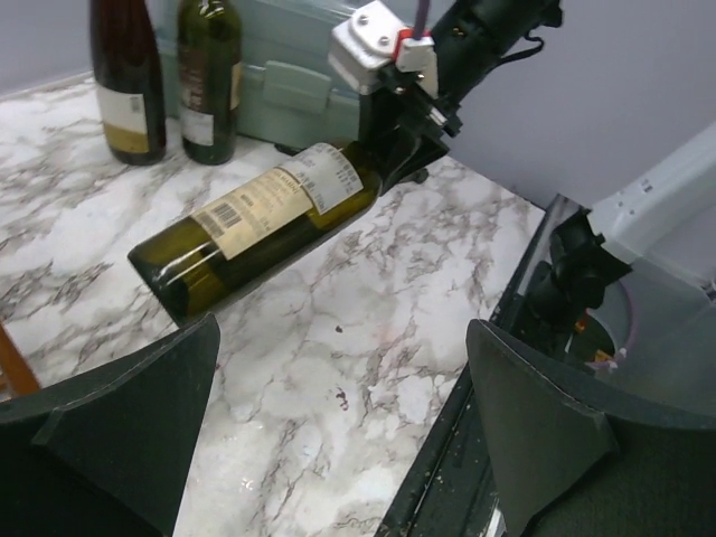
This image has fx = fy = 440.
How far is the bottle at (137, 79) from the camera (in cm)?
47.4
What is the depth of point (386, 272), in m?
0.573
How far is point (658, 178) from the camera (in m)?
0.435
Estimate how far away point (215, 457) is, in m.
0.376
